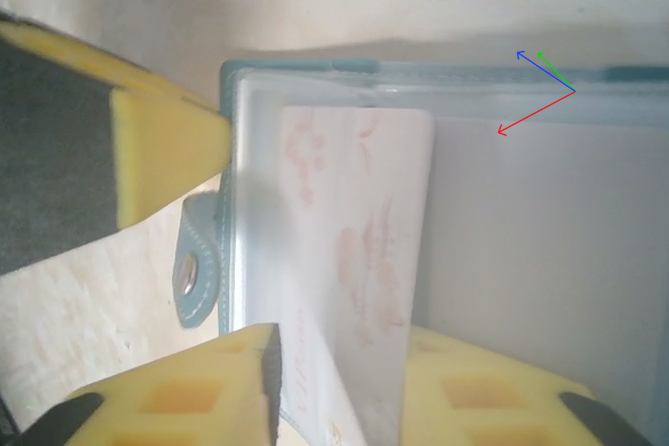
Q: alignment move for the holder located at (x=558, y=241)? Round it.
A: right: 4 cm / up: 3 cm
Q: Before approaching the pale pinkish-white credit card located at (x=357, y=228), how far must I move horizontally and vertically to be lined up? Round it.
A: right: 0 cm / up: 3 cm
